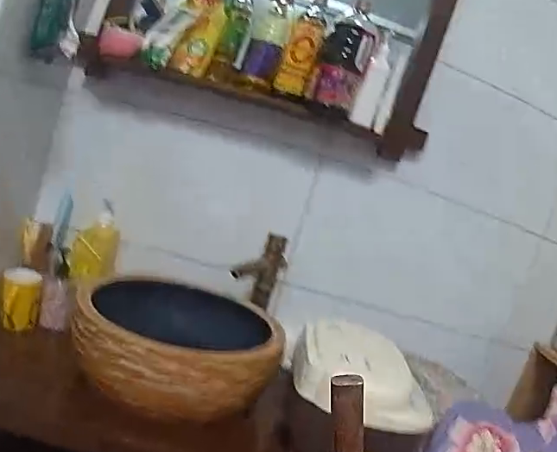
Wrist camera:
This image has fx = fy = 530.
Report the depth difference of the point at <399, 329> with respect to the point at <180, 371>.
by 49 centimeters
Tell me how far it is between the point at <27, 219> and the point at <180, 371>.
Roughly 57 centimeters.
How far is the point at <526, 287> located from the point at <191, 152>?
Estimated: 88 centimeters.
How far does the camera sit from the point at <528, 44>?
Maybe 115 centimeters.
